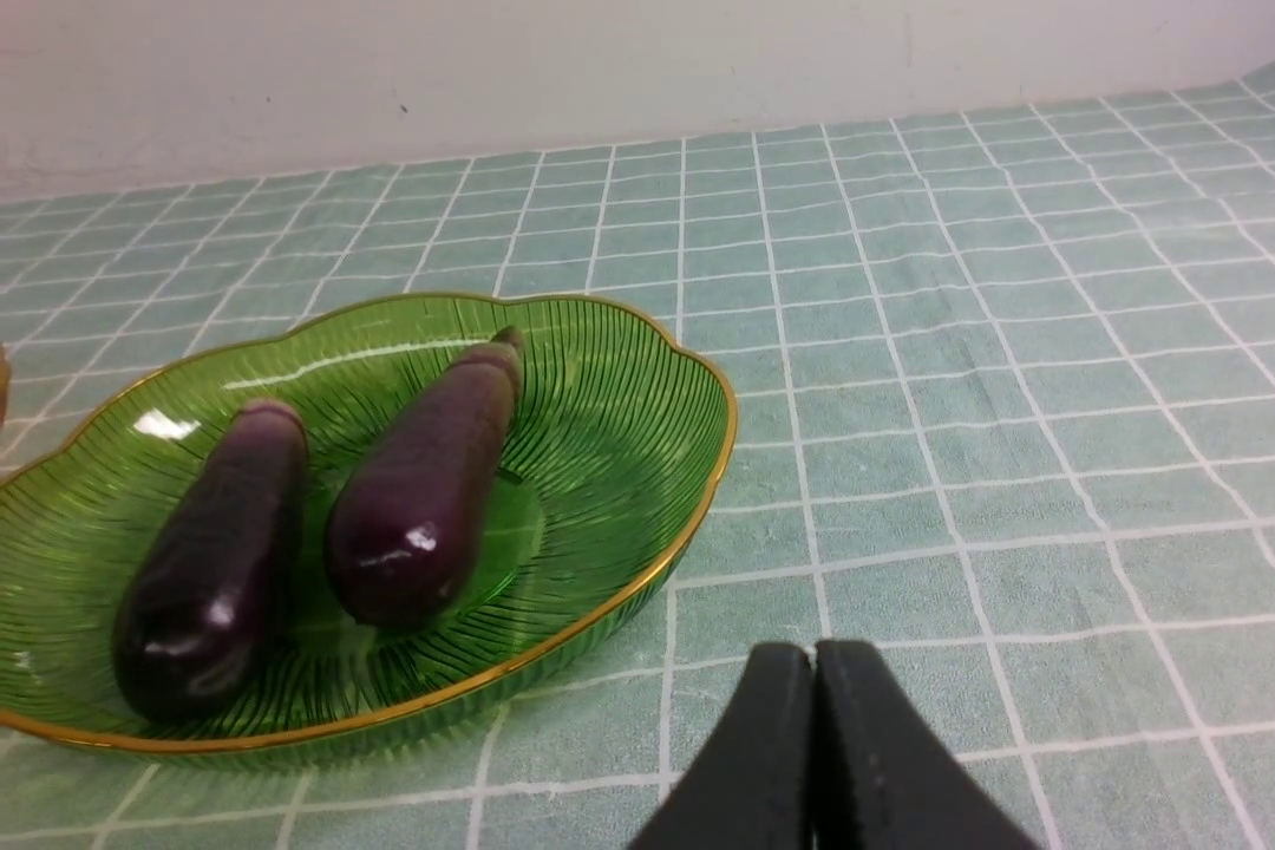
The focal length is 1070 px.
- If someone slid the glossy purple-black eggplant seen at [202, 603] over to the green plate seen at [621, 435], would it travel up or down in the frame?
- Up
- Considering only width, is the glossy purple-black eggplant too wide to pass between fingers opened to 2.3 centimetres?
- Yes
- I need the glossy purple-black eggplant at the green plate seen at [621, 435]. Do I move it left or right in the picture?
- Right
